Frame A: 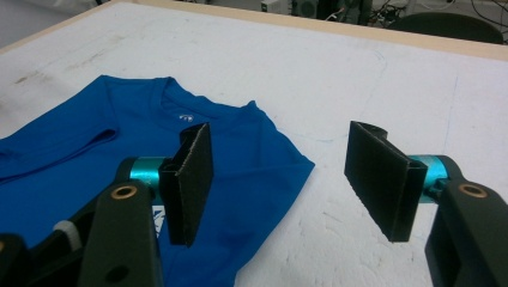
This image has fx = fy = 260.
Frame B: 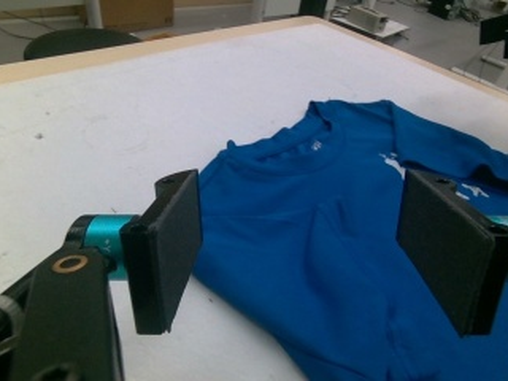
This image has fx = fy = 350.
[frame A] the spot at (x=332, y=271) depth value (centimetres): 16.2
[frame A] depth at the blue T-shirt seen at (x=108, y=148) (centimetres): 25.6
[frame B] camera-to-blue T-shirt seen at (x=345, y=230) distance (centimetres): 23.2
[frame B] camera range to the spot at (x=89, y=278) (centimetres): 6.5
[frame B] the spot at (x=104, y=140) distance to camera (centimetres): 27.5
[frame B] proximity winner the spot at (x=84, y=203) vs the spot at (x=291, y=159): spot at (x=84, y=203)
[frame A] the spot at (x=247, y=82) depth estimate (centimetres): 31.4
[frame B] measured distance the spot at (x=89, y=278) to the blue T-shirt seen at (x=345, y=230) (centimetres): 19.2
